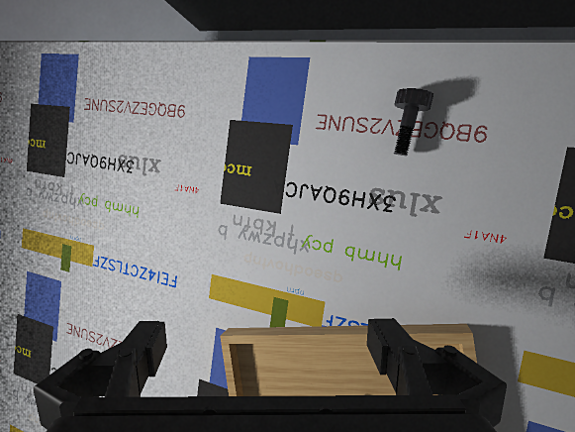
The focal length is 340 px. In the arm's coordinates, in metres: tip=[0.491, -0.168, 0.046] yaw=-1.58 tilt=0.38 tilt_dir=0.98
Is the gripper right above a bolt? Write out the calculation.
Bolt: at (411, 107)
Going straight down, the gripper lands at: (302, 284)
Offset right in the picture: about 0.066 m
Offset up in the picture: about 0.108 m
Picture right, in the arm's axes = (cos(yaw), sin(yaw)) = (cos(-1.58), sin(-1.58)) = (-0.009, -1.000)
Picture up, in the arm's axes = (-sin(yaw), cos(yaw)) = (1.000, -0.009)
Move = offset right * picture right + offset up * picture up = 0.066 * (-0.009, -1.000) + 0.108 * (1.000, -0.009) = (0.107, -0.067) m
Goal = tip + move = (0.491, -0.168) + (0.107, -0.067) = (0.598, -0.235) m
Length of the move = sqrt(0.107^2 + (-0.067)^2) = 0.126 m
Lined up (within 0.02 m)? 0.126 >= 0.02, so no
